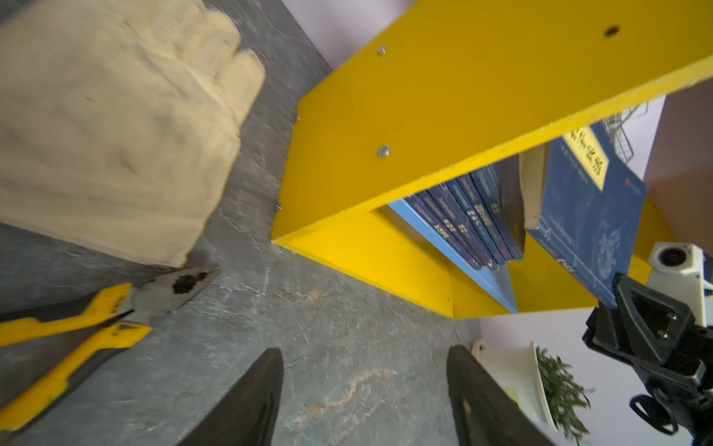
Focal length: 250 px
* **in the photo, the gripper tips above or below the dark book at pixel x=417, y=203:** Below.
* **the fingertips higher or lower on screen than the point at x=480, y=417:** Higher.
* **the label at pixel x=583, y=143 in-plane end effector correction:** Right by 19.8cm; up by 4.5cm.
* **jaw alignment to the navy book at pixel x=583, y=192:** Right by 19.6cm; up by 1.0cm.
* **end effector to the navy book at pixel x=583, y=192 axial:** 14.1cm.
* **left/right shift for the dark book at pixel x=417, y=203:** Right by 4.4cm.
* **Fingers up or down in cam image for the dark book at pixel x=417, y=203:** Up.
